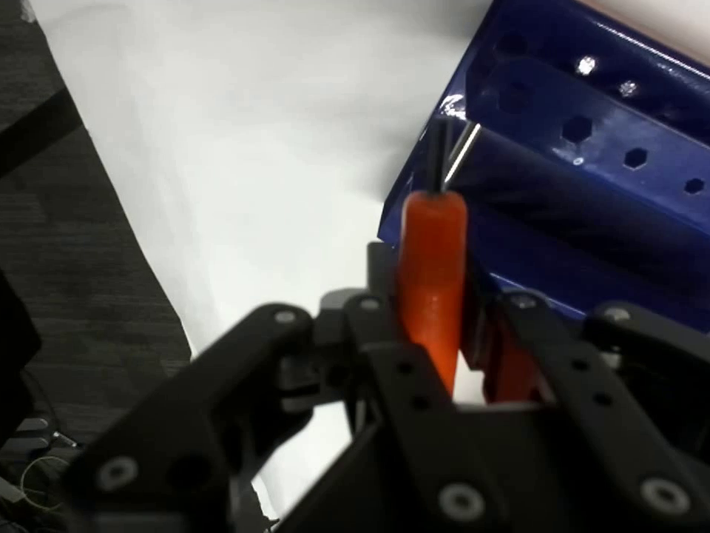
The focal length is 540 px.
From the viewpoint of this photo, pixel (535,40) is 0.203 m away.
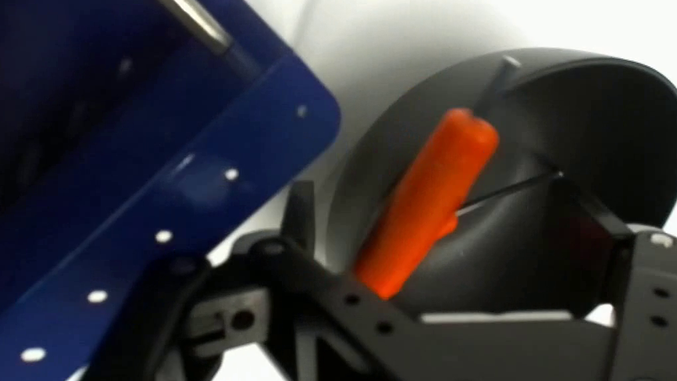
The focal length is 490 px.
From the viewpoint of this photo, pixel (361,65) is 0.221 m away.
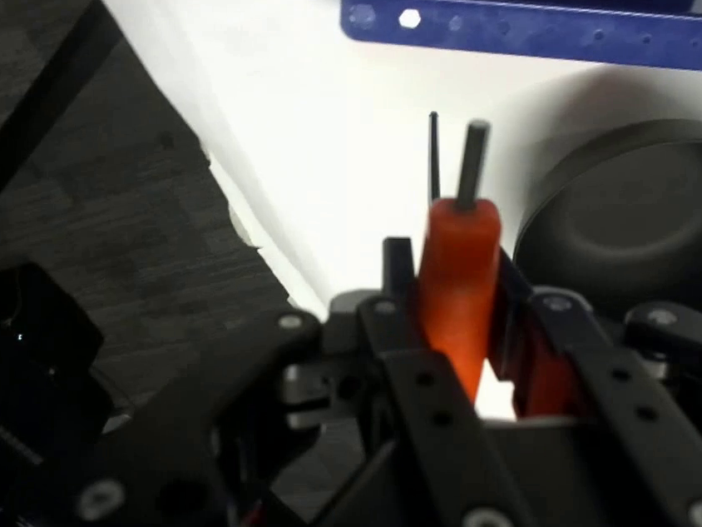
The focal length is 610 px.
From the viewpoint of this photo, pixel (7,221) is 1.791 m away.
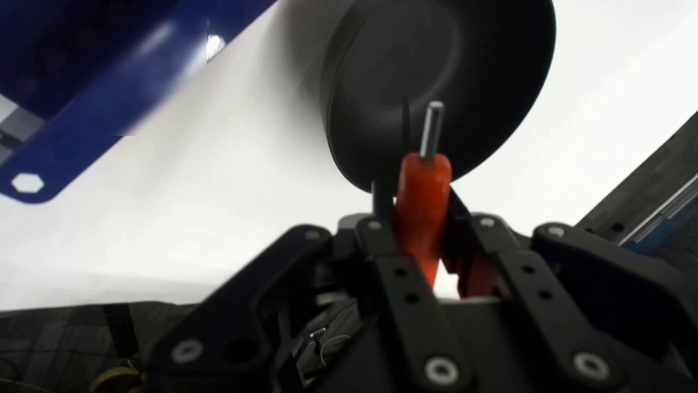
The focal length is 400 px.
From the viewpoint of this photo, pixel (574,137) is 0.503 m away.
